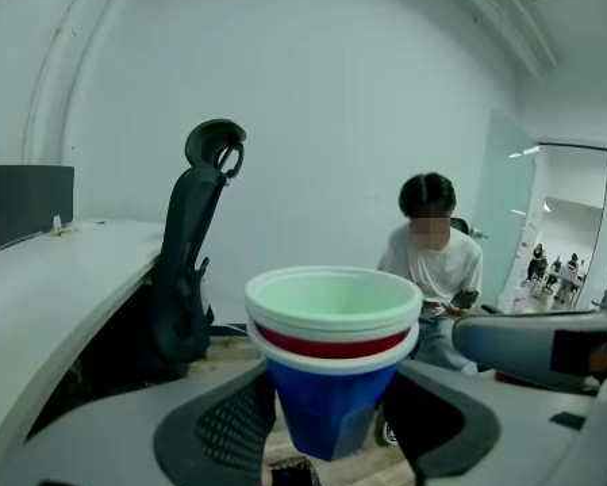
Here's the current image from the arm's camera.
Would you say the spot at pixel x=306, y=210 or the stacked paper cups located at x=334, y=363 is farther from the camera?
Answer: spot at pixel x=306, y=210
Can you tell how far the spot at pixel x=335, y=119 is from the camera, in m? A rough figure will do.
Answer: 1.15
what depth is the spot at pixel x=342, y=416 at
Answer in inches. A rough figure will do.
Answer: 2
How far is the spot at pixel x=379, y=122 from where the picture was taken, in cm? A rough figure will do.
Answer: 121
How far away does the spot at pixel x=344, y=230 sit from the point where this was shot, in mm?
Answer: 1340
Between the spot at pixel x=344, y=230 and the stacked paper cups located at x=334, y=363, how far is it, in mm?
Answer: 1320
